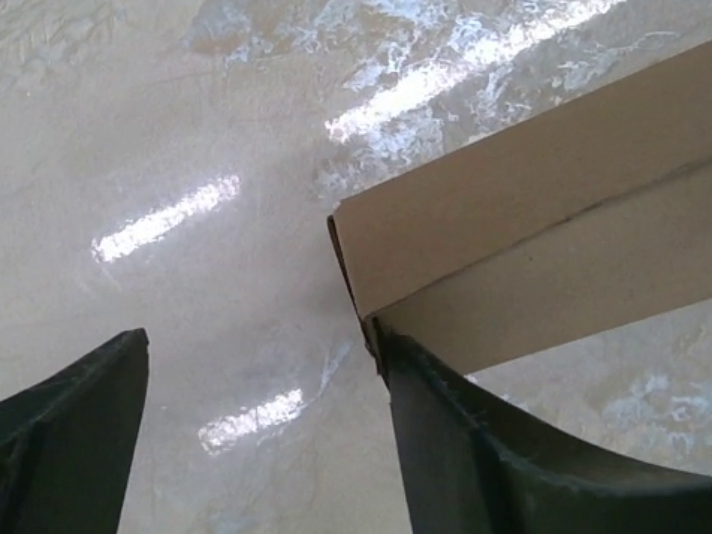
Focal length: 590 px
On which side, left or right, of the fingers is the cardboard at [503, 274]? Right.
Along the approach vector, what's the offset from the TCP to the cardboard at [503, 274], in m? ~0.009 m.
